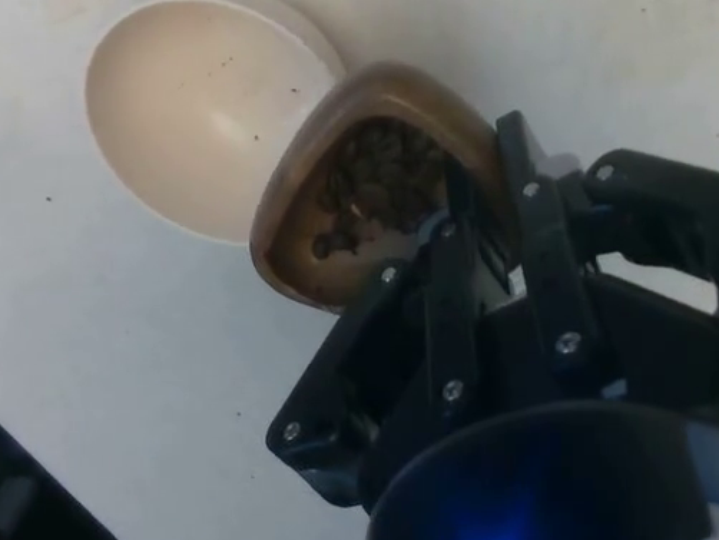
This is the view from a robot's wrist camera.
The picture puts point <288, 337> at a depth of 52.2 centimetres.
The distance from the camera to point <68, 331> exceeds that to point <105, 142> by 16.9 centimetres.
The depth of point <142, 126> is 40.7 centimetres.
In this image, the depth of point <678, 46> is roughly 36.4 centimetres.
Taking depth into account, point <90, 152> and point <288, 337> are 15.2 centimetres apart.
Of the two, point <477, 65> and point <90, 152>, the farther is point <90, 152>.
